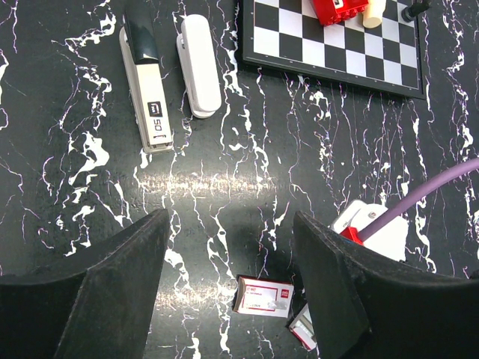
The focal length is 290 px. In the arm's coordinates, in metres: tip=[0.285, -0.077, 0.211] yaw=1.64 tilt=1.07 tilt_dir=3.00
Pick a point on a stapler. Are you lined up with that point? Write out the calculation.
Stapler: pixel (193, 41)
Spot straight below the gripper: (170, 223)
Offset right in the picture ≈ 0.010 m
Offset up in the picture ≈ 0.196 m
Picture right, in the arm's axes = (cos(yaw), sin(yaw)) = (cos(1.64), sin(1.64)) = (-0.069, 0.998)
Picture up, in the arm's axes = (-sin(yaw), cos(yaw)) = (-0.998, -0.069)
Move = offset right × picture right + offset up × picture up = 0.010 × (-0.069, 0.998) + 0.196 × (-0.998, -0.069) = (-0.196, -0.004) m
Target = tip + move = (0.285, -0.077) + (-0.196, -0.004) = (0.089, -0.081) m
Length of the move = √((-0.196)² + (-0.004)²) = 0.196 m
Lined up (within 0.02 m)? 0.196 ≥ 0.02, so no
